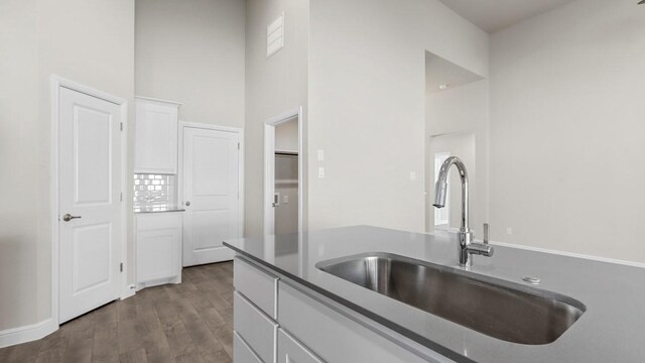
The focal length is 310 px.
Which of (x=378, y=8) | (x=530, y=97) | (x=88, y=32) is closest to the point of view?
(x=88, y=32)

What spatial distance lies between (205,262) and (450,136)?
5116 mm

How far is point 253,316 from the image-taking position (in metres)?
1.28

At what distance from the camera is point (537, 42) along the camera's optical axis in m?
4.98

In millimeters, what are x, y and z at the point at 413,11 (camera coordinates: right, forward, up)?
(1257, 4277, 2341)

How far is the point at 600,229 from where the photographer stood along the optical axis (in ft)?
14.3

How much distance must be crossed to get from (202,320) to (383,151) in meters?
2.72

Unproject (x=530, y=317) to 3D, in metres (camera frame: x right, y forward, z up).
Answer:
(0.58, 0.87, -0.38)

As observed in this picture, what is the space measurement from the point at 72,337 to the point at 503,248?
3.07 metres

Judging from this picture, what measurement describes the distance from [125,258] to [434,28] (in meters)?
5.00

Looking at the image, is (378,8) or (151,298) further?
(378,8)

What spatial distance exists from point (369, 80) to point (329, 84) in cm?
63

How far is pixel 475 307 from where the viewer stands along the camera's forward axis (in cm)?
100

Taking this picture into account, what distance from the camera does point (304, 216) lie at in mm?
3324

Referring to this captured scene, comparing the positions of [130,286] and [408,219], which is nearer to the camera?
[130,286]

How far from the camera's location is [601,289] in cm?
85

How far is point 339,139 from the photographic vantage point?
11.6 ft

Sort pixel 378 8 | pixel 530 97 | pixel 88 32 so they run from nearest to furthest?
1. pixel 88 32
2. pixel 378 8
3. pixel 530 97

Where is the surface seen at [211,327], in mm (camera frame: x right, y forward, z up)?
(-928, 2586, -1214)

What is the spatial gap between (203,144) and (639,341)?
4664 mm

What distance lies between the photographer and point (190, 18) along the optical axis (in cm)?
448

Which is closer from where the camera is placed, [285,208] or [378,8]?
[378,8]

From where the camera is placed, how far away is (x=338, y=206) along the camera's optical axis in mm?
3508
